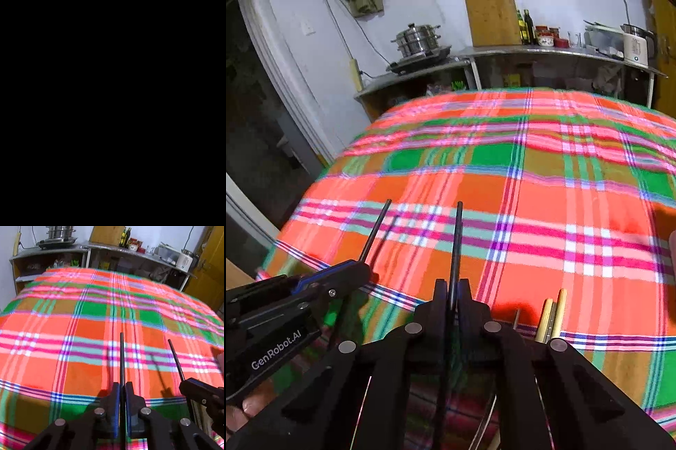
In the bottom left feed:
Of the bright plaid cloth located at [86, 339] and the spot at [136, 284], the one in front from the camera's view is the bright plaid cloth located at [86, 339].
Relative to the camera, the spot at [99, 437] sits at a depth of 2.5 inches.
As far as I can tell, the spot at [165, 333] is 9.0 inches from the camera.
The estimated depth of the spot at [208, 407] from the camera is 3.2 inches.
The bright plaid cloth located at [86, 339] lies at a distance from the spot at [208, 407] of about 6.9 inches.
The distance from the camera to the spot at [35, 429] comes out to 3.5 inches.
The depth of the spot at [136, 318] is 9.2 inches.
